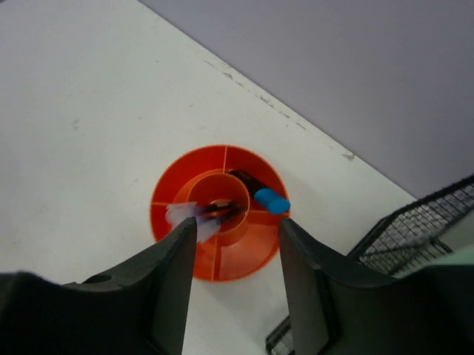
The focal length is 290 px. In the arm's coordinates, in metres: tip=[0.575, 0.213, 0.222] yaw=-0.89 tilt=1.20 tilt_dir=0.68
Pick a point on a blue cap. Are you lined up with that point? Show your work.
Blue cap: at (277, 205)
Spot straight below the gripper: (239, 261)
Error right in the image ≈ 0.040 m
Error up in the image ≈ 0.049 m
Image right, in the arm's axes = (cos(yaw), sin(yaw)) = (cos(-0.89), sin(-0.89)) = (0.629, -0.777)
Image up, in the arm's axes = (-sin(yaw), cos(yaw)) = (0.777, 0.629)
Move = error right × image right + error up × image up = 0.040 × (0.629, -0.777) + 0.049 × (0.777, 0.629) = (0.063, 0.000) m
Target = tip + move = (0.575, 0.213) + (0.063, 0.000) = (0.638, 0.213) m
Length of the move = √(0.063² + 0.000²) = 0.063 m
Lined up (within 0.02 m)? 0.063 ≥ 0.02, so no
